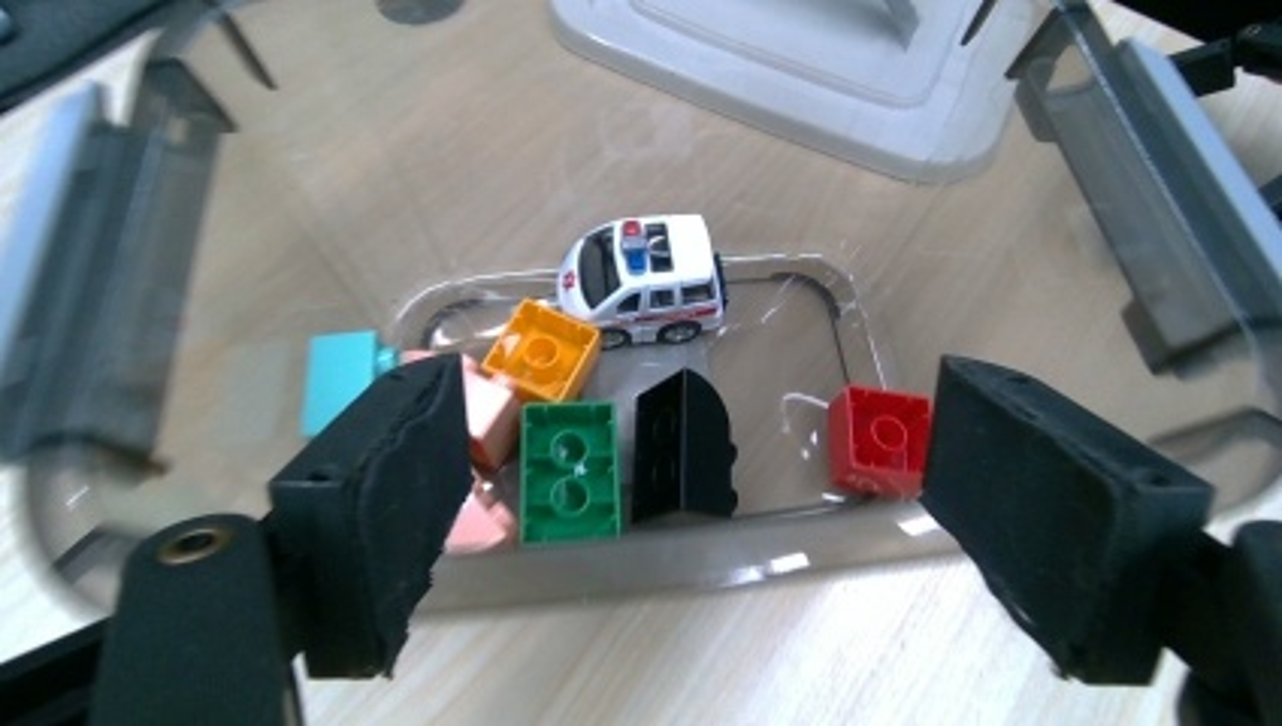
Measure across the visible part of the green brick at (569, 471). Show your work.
Actual size ≈ 3.2 cm
Edges: (521, 471), (618, 471)
Size in pixels = 618 - 521 = 97 px
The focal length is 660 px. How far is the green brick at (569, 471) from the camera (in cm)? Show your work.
Distance from the camera = focal length * actual size / size in pixels = 660 * 3.2 / 97 = 21.8 cm
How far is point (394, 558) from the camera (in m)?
0.074
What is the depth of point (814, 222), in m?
0.299
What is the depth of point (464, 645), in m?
0.221
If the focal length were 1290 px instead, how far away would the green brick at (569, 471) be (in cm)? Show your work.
Distance from the camera = focal length * actual size / size in pixels = 1290 * 3.2 / 97 = 42.6 cm
